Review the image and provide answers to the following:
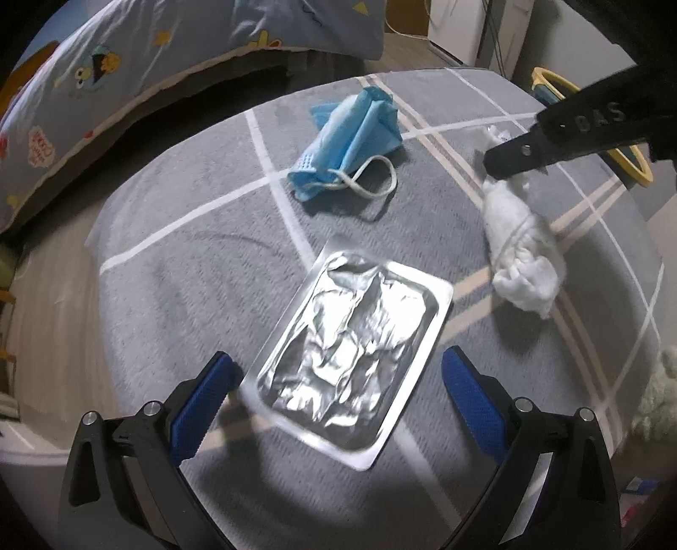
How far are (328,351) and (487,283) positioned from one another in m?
0.093

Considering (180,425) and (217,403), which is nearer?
(180,425)

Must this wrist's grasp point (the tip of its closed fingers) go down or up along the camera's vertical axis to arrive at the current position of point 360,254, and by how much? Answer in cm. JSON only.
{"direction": "up", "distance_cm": 4.8}

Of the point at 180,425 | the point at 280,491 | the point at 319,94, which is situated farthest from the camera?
the point at 319,94

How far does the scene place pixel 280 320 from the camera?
4.77 inches

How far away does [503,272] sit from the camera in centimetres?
10.6

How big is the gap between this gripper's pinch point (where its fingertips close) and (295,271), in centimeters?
4.5

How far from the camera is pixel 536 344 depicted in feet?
0.368

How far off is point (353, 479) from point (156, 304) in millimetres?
140

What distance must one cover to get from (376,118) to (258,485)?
20.8cm

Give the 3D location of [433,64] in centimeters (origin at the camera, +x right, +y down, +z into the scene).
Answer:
(36.6, -82.7, 70.0)

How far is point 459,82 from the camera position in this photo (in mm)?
214

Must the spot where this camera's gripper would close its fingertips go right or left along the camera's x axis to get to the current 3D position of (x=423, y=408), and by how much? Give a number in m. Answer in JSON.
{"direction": "right", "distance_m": 0.039}

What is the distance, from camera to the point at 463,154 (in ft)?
0.546

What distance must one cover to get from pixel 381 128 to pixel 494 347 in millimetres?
143

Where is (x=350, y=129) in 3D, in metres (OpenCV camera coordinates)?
(0.006, -0.084, 0.130)

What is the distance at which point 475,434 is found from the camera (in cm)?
7.0

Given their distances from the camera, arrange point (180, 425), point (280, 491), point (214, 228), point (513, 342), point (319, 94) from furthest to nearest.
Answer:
1. point (319, 94)
2. point (214, 228)
3. point (513, 342)
4. point (280, 491)
5. point (180, 425)

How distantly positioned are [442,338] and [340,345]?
50 millimetres

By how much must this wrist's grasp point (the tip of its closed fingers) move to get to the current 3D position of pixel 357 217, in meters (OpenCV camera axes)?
(0.011, -0.070, 0.015)

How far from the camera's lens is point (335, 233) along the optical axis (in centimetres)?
14.1

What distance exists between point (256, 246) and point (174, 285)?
0.183 ft

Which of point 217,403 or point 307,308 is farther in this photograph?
point 307,308

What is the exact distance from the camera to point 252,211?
0.487 ft

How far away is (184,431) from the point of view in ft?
0.202

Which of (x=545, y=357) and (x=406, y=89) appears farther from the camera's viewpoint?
(x=406, y=89)

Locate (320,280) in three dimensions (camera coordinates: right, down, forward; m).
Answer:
(-0.009, 0.001, 0.130)
